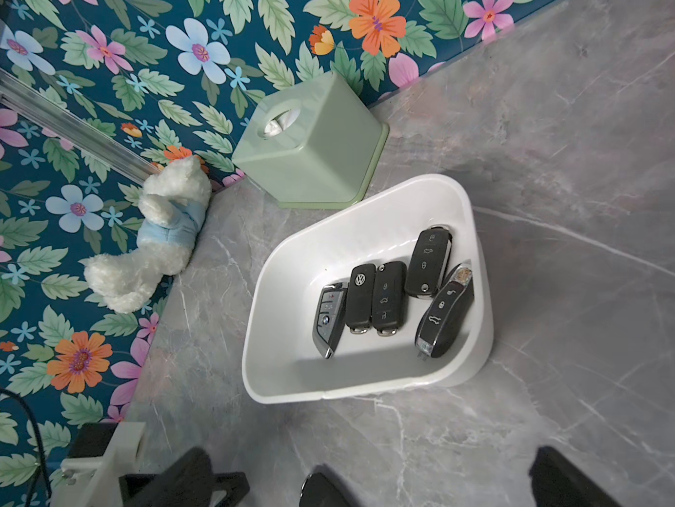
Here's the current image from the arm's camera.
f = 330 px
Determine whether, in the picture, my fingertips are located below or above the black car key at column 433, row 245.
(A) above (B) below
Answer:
(B)
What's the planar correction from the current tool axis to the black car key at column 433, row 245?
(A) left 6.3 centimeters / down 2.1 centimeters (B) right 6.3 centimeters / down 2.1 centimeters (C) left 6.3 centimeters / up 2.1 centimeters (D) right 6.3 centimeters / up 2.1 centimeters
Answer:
(B)
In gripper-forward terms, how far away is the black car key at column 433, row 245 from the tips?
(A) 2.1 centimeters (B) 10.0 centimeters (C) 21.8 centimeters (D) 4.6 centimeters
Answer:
(C)
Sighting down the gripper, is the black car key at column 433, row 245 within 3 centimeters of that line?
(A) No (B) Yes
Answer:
(A)
